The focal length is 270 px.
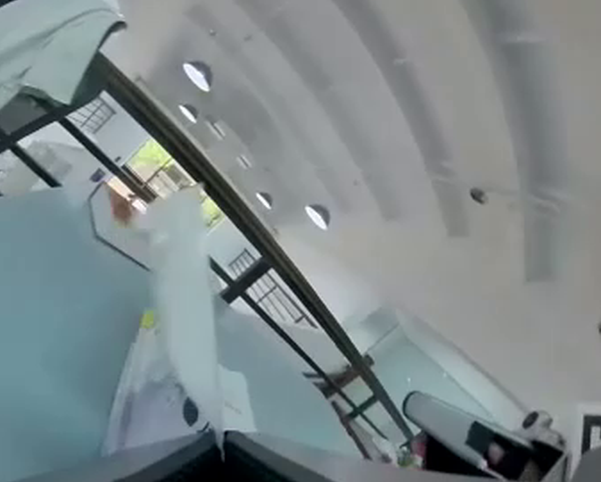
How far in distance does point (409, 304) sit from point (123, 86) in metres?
4.68

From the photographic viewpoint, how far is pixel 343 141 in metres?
5.09

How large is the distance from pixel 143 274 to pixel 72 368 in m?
0.29

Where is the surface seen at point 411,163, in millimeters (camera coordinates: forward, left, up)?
(4386, -1750, 1241)

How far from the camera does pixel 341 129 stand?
16.026 feet

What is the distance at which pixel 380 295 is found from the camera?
4859mm

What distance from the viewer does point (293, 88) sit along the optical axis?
4.79 m

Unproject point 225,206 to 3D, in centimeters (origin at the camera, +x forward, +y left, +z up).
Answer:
(92.1, 25.3, 12.7)

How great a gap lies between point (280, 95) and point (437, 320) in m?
4.70

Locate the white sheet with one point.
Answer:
(191,324)

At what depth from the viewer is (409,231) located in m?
5.53

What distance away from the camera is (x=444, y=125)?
11.501 ft

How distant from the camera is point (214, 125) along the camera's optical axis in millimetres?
6255

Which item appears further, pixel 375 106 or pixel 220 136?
pixel 220 136

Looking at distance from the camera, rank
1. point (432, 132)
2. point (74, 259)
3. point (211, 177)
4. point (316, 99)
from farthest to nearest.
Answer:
point (316, 99) > point (432, 132) > point (211, 177) > point (74, 259)

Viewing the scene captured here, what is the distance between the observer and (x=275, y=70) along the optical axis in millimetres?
4649

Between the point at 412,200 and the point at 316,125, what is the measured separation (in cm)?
218.0
